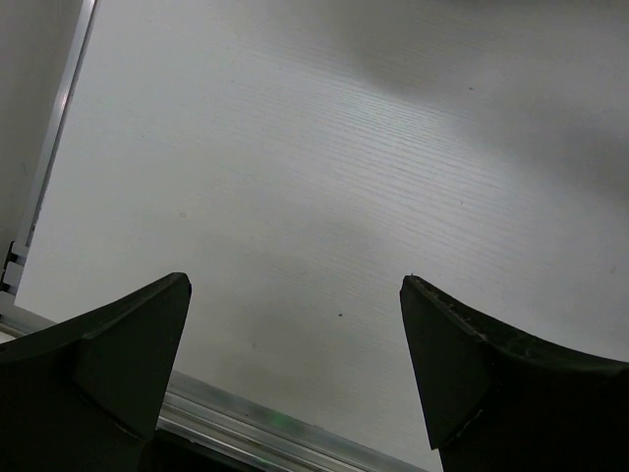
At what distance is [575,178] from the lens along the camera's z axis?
28.2 cm

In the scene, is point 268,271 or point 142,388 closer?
point 142,388

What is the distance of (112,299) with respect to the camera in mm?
324

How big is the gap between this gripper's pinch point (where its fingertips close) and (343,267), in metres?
0.157

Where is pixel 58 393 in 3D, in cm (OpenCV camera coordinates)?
(-4.8, 2.9, 7.3)

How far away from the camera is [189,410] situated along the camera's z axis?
1.085ft

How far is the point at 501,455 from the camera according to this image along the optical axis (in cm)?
7.6

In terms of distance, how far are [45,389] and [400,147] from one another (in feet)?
0.891

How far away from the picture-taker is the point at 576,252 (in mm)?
286

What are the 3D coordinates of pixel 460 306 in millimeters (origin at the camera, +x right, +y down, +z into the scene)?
(43, 19, 109)

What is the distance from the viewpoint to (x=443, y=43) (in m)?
0.285

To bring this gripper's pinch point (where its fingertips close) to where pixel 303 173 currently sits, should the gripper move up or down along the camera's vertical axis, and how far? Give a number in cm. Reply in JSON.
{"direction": "up", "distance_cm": 6.8}

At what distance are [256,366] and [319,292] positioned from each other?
8.1 centimetres

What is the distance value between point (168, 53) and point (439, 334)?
30.3 cm

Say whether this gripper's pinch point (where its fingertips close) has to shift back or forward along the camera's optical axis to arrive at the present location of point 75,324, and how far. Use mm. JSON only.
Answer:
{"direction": "back", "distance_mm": 57}

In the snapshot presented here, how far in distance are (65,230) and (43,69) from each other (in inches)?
5.43

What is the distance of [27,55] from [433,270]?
376 mm

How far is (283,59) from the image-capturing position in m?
0.297

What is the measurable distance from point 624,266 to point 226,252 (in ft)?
0.991

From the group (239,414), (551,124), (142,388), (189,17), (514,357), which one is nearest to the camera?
(514,357)

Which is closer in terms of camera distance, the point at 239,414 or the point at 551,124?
the point at 551,124

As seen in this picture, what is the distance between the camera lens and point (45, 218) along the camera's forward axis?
325 mm

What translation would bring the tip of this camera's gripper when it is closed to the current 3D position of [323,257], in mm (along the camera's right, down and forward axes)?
(19, -3, 155)

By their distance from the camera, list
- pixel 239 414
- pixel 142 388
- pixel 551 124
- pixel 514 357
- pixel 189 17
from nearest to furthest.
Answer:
pixel 514 357 → pixel 142 388 → pixel 551 124 → pixel 189 17 → pixel 239 414

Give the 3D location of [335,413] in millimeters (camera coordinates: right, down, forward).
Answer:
(23, 141, 311)

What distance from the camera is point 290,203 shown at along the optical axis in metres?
0.304

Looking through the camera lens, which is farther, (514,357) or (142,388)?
(142,388)
